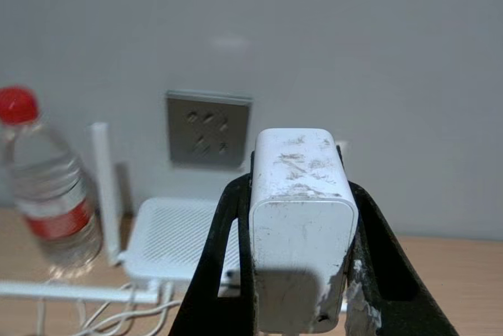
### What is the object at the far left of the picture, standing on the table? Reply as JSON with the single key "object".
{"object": "bottle"}

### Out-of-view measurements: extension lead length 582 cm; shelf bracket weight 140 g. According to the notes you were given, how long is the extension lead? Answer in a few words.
582 cm

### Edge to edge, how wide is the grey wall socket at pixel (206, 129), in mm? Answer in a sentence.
Side to side, the width of the grey wall socket at pixel (206, 129) is about 89 mm.

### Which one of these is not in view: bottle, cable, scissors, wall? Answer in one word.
Scissors

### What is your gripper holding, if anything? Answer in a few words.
a scuffed white block-shaped object

